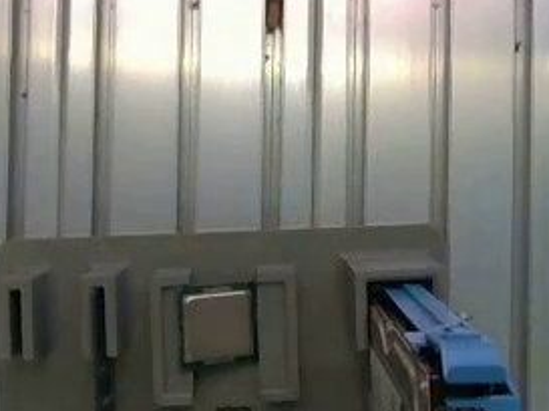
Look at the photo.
Give your best guess for how wide the square chip is. Measure in centimetres. Round it.
3 centimeters

which one closer to camera, the disk or the holder?
the disk

Distance between the square chip @ (218, 325) and the disk @ (425, 381) please
Measure in centimetres. Round it.
15 centimeters

